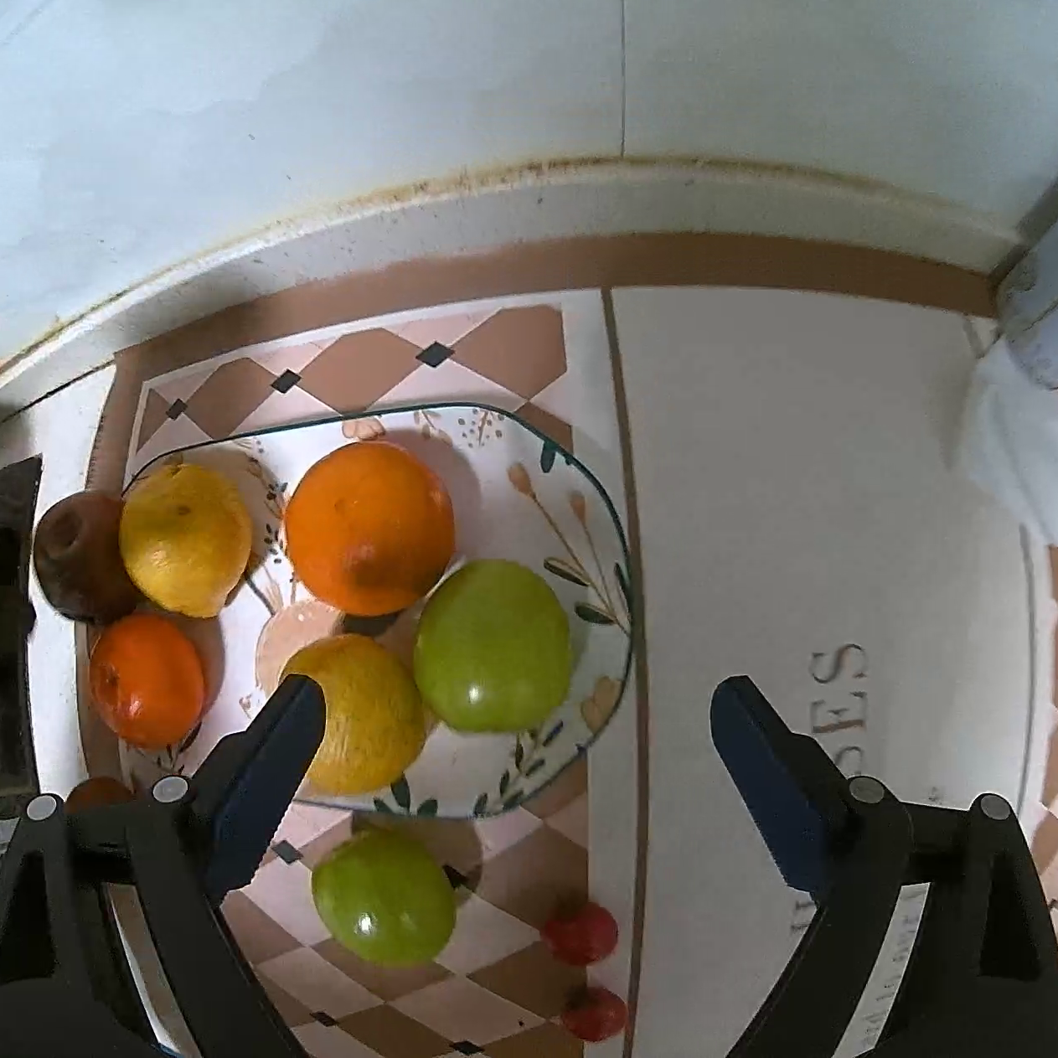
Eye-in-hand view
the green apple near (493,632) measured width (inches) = 1.9
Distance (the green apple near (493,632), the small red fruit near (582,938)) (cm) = 13.4
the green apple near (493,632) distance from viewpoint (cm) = 15.1
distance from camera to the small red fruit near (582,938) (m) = 0.158
